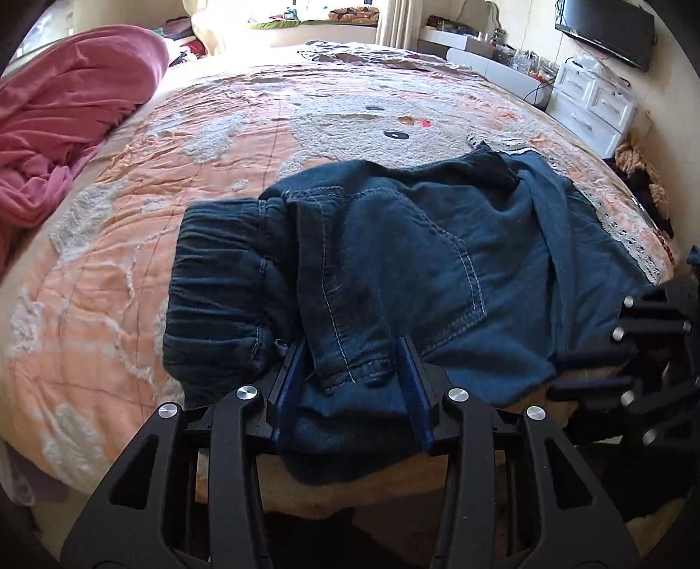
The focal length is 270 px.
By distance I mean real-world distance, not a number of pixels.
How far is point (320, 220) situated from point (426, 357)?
8.1cm

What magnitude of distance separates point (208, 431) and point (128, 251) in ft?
0.587

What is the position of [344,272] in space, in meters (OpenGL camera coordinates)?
(-0.002, 0.003, -0.122)

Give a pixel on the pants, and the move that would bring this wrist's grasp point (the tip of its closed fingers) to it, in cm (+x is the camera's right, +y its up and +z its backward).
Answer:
[393, 262], offset (2.2, 4.3, -0.4)

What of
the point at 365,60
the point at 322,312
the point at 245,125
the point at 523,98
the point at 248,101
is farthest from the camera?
the point at 523,98

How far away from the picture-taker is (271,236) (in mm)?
113

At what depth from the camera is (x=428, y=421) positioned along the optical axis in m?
0.067

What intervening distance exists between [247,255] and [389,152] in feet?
0.736

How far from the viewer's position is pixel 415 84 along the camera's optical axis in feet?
1.762

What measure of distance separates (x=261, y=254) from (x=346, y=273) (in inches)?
1.52

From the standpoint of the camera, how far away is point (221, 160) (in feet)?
0.807

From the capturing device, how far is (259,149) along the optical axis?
0.261 metres

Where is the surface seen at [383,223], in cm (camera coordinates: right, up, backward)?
(1.8, 3.0, -14.3)

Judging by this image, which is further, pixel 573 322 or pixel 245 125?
pixel 245 125

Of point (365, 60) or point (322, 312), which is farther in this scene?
point (365, 60)

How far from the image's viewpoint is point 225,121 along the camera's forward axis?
1.072 feet

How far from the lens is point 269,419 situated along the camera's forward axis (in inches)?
2.68

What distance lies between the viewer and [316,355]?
0.349ft
